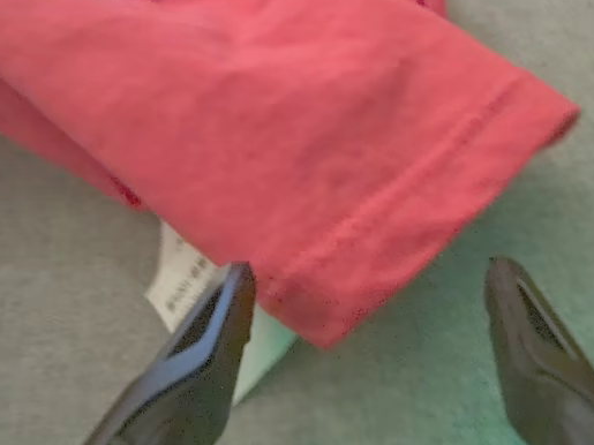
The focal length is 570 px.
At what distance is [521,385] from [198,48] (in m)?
0.10

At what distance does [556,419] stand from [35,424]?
0.12 metres

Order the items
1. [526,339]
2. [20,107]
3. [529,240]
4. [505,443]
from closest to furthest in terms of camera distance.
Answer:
[526,339] → [505,443] → [529,240] → [20,107]

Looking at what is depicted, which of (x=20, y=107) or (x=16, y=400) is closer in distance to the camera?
(x=16, y=400)

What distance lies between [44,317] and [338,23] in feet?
0.35

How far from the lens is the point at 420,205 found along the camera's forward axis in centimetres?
11.0

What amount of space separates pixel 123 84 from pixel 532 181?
97 mm

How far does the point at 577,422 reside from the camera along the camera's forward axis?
68 millimetres

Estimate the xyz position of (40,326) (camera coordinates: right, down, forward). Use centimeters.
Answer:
(-6.5, 2.7, 15.2)

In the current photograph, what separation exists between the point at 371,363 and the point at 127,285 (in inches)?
2.70

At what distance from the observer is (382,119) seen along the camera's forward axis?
0.395 ft

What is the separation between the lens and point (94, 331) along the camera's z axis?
0.479 ft

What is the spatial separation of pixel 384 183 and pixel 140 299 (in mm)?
71

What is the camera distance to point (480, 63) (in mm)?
122

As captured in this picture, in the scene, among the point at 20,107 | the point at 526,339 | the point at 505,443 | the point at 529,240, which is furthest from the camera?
the point at 20,107

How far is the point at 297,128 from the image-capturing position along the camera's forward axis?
120 mm

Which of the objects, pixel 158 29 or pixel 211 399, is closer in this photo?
pixel 211 399

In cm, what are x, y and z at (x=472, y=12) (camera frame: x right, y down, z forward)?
(5.6, -6.8, 17.7)

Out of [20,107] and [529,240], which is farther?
[20,107]

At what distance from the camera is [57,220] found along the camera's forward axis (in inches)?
6.80

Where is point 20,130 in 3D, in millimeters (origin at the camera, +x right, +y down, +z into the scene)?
(-77, -26, 169)

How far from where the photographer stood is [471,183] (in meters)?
0.11

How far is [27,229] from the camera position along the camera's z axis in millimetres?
174
